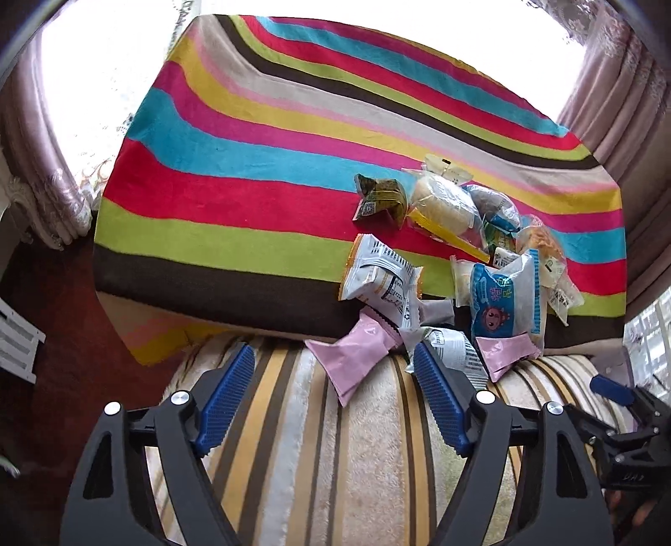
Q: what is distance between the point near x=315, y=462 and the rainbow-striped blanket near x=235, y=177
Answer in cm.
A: 25.8 cm
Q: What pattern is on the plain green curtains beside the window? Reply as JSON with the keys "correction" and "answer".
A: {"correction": "The curtains are not green; they are a dusky pinkish-mauve.", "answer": "Parts of them have a decorative, floral-looking pattern."}
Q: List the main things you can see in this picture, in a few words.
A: Striped blanket, striped fabric surface, plastic packets, curtains, window, gripper jaws
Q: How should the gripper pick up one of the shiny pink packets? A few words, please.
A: Gently, without crushing it
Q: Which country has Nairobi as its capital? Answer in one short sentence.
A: Nairobi is the capital of Kenya.
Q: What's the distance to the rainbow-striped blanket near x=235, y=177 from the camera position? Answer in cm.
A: 24.1 cm
